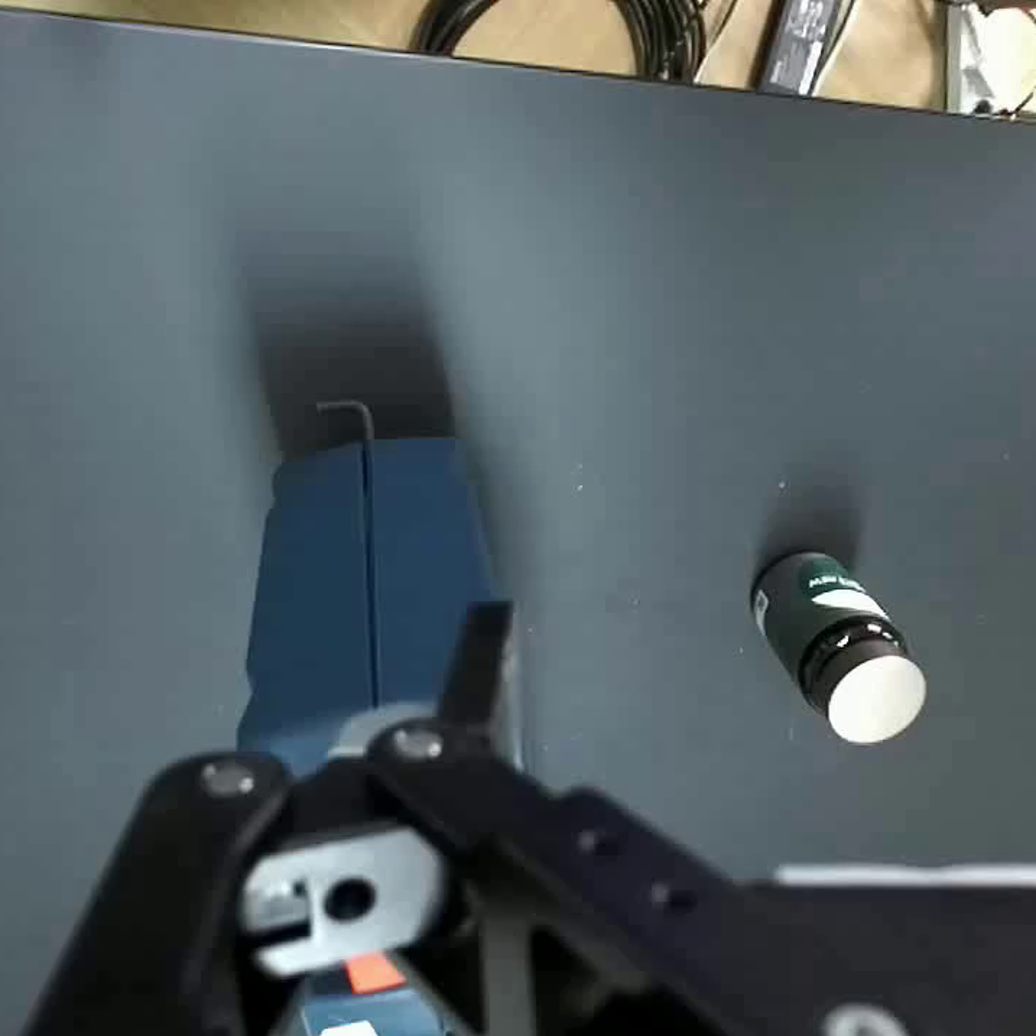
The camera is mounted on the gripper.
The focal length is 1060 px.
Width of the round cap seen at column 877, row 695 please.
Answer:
About 5.5 centimeters.
